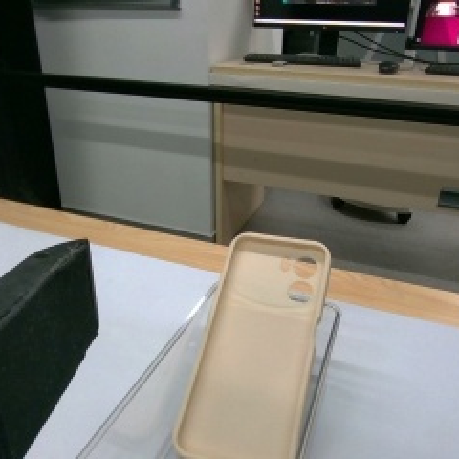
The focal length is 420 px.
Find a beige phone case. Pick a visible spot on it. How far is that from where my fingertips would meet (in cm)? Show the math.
Where the fingertips would meet: pixel (278, 253), depth ~ 11.2 cm
Beige phone case: pixel (245, 398), depth ~ 27.6 cm
Ahead = object depth - fingertip depth = 27.6 - 11.2 = 16.4 cm
Right of the fingertips ~ -0.9 cm
Down from the fingertips ~ 10.6 cm
Distance = sqrt(ahead**2 + right**2 + down**2) = sqrt(16.4**2 + (-0.9)**2 + 10.6**2) = 19.5 cm
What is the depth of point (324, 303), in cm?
30.1
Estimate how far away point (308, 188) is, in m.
1.526
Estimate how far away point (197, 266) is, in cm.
51.8
